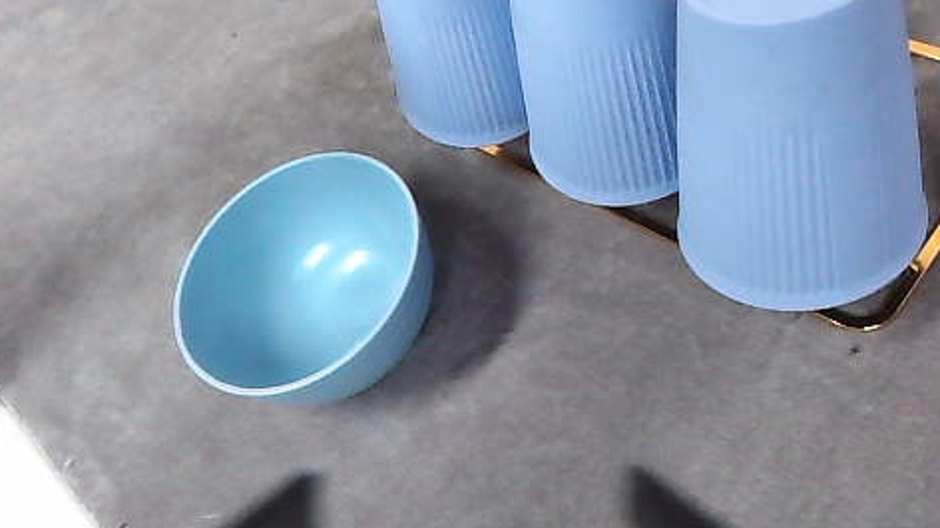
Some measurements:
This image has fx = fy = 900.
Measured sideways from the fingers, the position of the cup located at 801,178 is 0.10 m right.
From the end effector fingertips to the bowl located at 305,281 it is 0.32 m.
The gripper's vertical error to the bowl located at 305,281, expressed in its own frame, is 0.08 m down.
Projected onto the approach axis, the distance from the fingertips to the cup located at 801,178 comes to 0.15 m.
